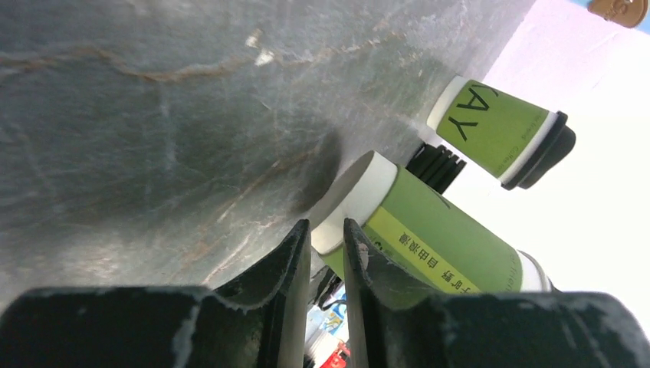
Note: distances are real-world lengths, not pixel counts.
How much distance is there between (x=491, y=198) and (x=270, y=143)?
26.51 inches

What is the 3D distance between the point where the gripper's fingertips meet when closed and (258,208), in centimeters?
3.1

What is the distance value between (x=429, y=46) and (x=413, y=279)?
0.17 m

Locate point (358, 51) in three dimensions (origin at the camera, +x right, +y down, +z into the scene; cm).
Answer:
(1.1, -5.3, 13.1)

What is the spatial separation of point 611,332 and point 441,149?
434mm

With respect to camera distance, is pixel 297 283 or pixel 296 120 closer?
pixel 297 283

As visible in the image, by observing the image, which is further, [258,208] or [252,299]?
[258,208]

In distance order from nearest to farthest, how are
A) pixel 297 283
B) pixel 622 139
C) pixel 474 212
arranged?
pixel 297 283
pixel 622 139
pixel 474 212

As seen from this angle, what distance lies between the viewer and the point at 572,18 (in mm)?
570

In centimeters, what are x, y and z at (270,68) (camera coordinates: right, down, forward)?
(-1.7, -3.3, 9.3)

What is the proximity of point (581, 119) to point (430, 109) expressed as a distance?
43.4 centimetres

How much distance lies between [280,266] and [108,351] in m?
0.06

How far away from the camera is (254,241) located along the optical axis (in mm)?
160

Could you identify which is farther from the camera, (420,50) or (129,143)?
(420,50)

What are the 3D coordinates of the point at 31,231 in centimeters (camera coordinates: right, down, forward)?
(-5.8, 0.9, 6.3)

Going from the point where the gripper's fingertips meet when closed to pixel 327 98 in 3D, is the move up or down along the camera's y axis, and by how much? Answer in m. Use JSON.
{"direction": "up", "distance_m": 0.053}

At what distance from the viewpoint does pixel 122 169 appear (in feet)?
0.24

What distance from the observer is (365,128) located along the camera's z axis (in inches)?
7.80

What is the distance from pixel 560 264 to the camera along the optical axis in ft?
2.15

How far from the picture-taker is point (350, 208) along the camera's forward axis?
156 millimetres

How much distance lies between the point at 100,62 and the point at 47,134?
15 mm

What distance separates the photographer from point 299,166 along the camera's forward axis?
150 mm

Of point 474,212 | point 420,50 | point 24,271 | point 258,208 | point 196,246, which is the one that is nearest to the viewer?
point 24,271

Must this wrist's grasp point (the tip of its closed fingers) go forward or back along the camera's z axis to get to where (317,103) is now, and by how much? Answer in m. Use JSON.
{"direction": "back", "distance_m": 0.020}

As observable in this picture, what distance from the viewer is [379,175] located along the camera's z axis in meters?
0.17

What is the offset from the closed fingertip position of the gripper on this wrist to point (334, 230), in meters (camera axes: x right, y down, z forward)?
(0.004, 0.003, 0.008)

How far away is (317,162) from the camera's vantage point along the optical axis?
0.17 metres
